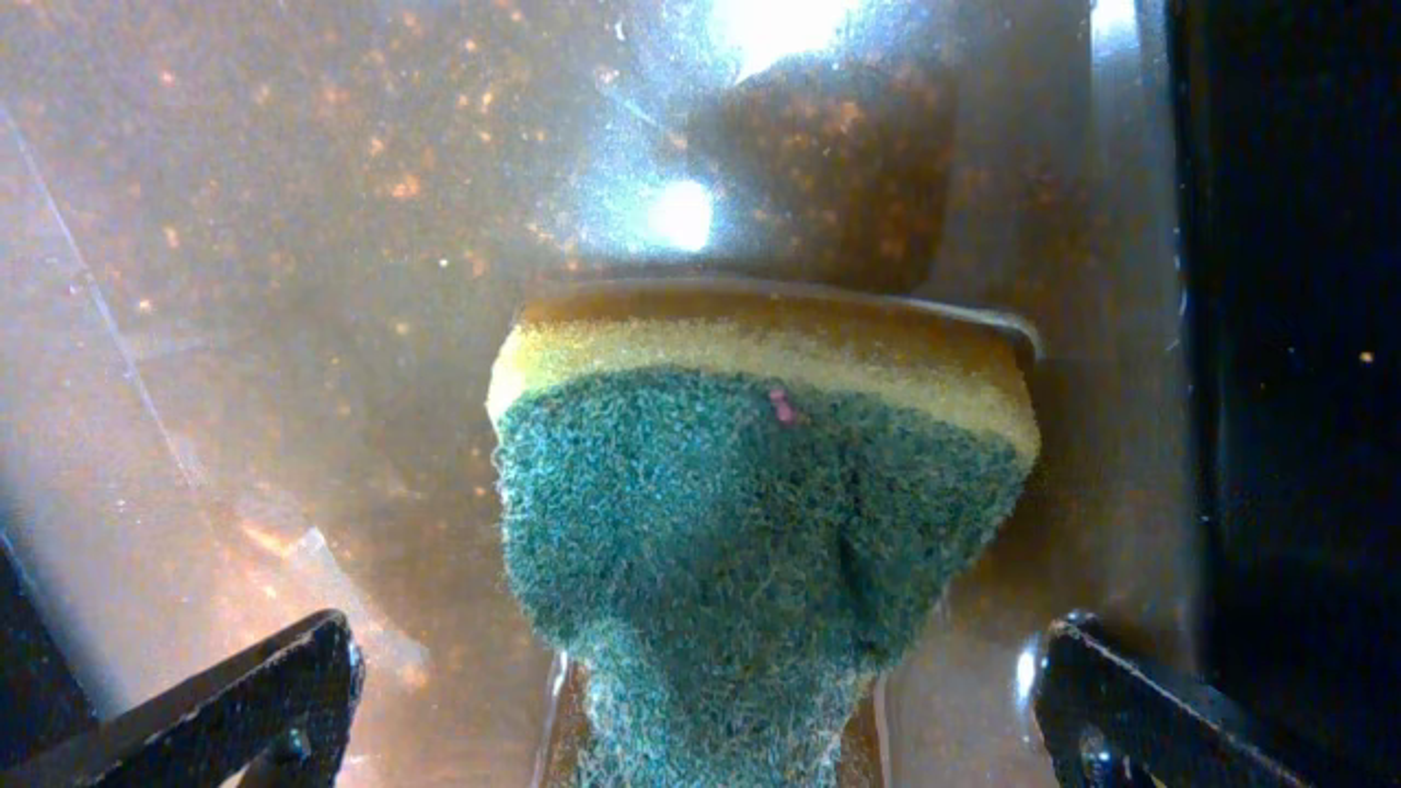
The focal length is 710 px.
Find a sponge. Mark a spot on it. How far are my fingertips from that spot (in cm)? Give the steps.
Where the fingertips would meet: at (692, 652), depth ≈ 9.5 cm
Sponge: at (767, 456), depth ≈ 7.4 cm
Ahead = object depth - fingertip depth = 7.4 - 9.5 = -2.1 cm
Right of the fingertips ≈ 0.8 cm
Down from the fingertips ≈ -2.8 cm
Total distance = √(ahead² + right² + down²) = √((-2.1)² + 0.8² + (-2.8)²) = 3.6 cm
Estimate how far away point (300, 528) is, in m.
0.10
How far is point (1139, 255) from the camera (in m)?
0.08
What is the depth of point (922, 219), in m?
0.08
